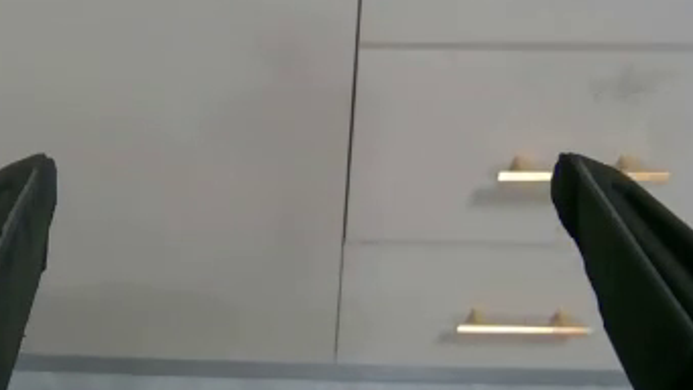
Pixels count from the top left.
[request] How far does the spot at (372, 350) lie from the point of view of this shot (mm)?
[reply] around 778 mm
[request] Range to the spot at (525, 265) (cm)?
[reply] around 69.5 cm
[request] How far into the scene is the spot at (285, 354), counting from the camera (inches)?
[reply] around 30.6 in
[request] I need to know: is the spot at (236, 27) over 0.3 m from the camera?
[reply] yes
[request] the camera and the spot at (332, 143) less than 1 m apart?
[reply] yes
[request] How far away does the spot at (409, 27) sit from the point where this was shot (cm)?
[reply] around 50.9 cm
